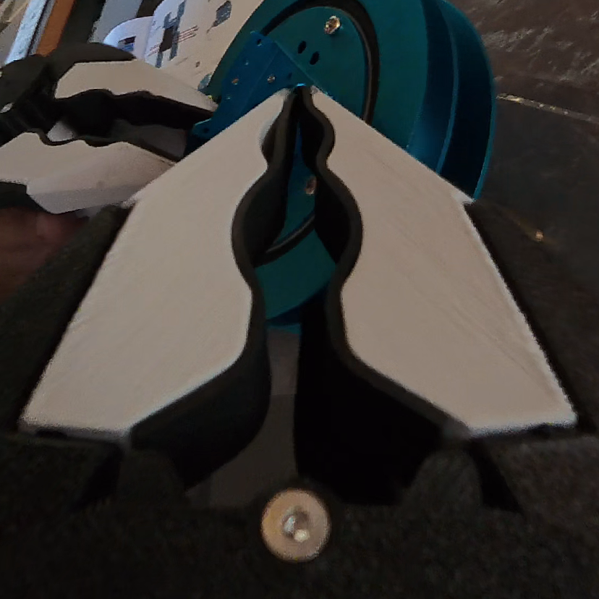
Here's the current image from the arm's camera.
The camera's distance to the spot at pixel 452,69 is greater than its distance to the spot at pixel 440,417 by 2.6 inches.
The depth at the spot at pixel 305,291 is 5.8 inches.
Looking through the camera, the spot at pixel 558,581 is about 2.2 inches away.
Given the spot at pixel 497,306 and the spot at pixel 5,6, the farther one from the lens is the spot at pixel 5,6.
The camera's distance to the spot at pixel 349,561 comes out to 2.2 inches.
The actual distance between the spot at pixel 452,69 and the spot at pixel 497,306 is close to 3.2 inches.
